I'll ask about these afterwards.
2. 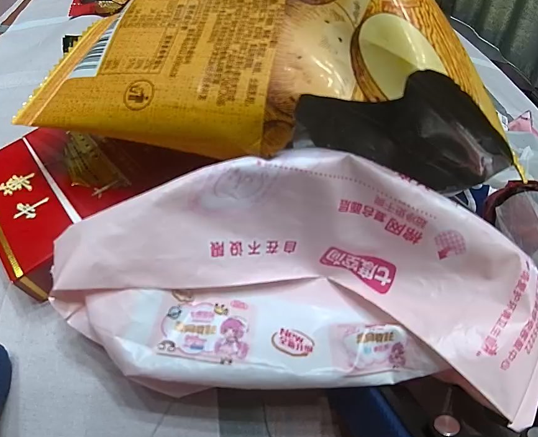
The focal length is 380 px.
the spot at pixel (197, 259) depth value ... 3.5in.
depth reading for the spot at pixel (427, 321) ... 3.5in.
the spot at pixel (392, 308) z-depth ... 3.6in.
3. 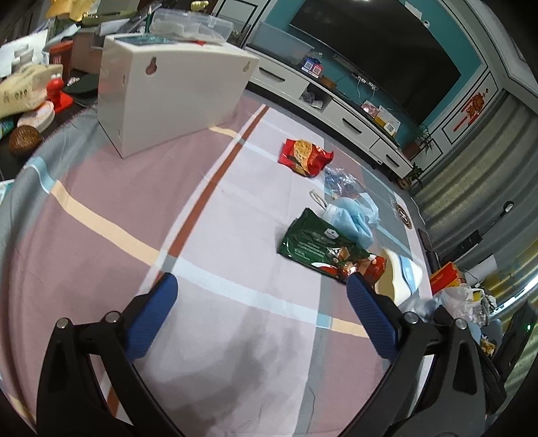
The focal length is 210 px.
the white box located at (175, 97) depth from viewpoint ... 6.9in.
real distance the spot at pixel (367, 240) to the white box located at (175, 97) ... 10.1in.
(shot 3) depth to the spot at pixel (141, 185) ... 6.9in.
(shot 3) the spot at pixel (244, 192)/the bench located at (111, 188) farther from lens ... The spot at pixel (244, 192).
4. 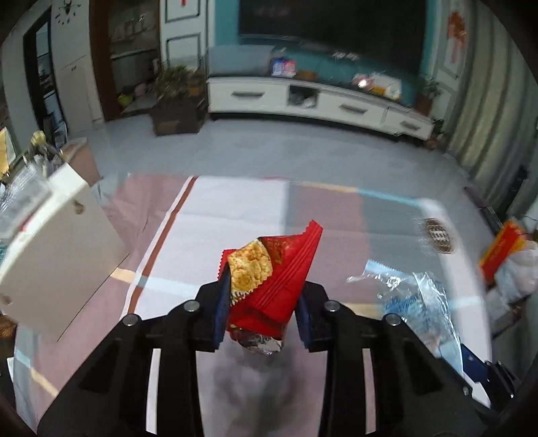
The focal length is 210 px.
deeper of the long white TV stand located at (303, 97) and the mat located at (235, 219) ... The long white TV stand.
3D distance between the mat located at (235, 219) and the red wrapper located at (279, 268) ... 7.2in.
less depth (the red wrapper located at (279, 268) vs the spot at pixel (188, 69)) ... The red wrapper located at (279, 268).
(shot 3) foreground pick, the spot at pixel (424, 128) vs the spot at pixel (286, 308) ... The spot at pixel (286, 308).
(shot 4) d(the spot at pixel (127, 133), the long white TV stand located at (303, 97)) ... 61.2in.
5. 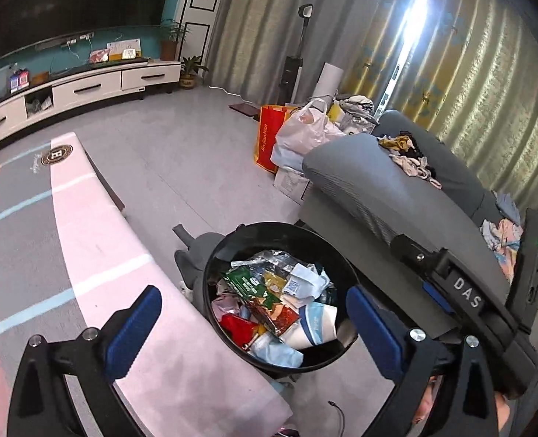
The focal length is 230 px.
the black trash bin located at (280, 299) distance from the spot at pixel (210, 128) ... 56.1in.
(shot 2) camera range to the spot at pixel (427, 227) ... 3.5in.
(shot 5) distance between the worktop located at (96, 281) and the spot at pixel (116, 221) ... 3.7in.
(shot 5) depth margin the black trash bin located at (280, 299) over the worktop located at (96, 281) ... 4.2in.
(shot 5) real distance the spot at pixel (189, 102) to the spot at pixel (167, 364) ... 81.5in.
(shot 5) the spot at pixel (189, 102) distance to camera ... 69.1in.
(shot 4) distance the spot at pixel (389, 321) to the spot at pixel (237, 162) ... 44.6in.
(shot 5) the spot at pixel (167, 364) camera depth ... 6.7in.
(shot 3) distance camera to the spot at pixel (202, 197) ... 8.0in.
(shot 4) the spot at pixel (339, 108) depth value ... 54.6in.
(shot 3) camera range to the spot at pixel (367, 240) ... 8.1in.
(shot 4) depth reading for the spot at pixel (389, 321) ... 2.4in.
